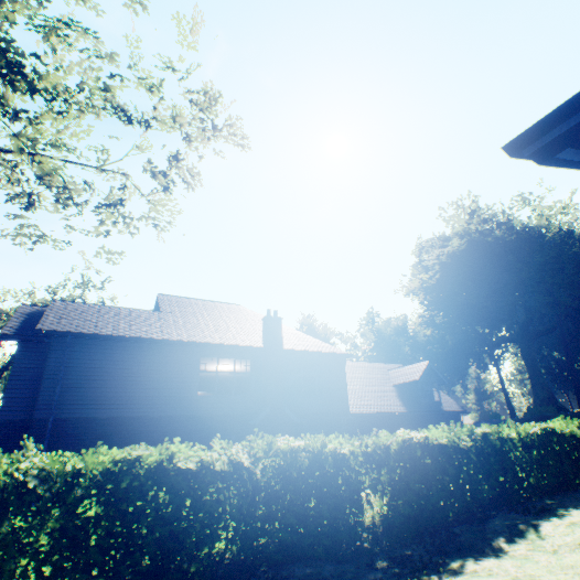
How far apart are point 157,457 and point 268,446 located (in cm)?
237

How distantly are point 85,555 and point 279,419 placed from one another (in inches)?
496

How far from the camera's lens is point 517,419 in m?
34.2

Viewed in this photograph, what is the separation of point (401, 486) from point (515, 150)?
964 cm

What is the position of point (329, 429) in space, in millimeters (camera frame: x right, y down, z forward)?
(2257, 7841, 20067)

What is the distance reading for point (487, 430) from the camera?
11657mm

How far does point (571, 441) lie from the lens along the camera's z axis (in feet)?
46.2

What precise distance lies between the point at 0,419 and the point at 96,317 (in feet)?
17.4

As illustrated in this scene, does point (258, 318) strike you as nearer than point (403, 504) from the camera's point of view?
No

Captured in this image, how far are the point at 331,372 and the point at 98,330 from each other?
41.4 feet

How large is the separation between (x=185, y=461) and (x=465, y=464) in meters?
8.60

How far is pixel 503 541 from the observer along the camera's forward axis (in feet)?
27.1

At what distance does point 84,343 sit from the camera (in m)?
16.1

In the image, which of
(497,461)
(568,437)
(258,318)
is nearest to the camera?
(497,461)

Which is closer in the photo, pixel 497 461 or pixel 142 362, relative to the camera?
pixel 497 461

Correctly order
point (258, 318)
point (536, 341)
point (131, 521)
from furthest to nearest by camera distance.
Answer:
point (536, 341)
point (258, 318)
point (131, 521)

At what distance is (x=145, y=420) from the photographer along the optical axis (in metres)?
16.1

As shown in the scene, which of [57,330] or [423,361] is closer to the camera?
[57,330]

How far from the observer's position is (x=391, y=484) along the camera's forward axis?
9.65 m

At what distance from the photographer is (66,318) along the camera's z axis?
16.9 m

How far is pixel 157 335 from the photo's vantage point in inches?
691

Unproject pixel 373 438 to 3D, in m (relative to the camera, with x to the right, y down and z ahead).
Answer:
(2.48, 4.37, 10.44)

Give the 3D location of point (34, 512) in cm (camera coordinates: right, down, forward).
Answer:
(-417, 364, 617)
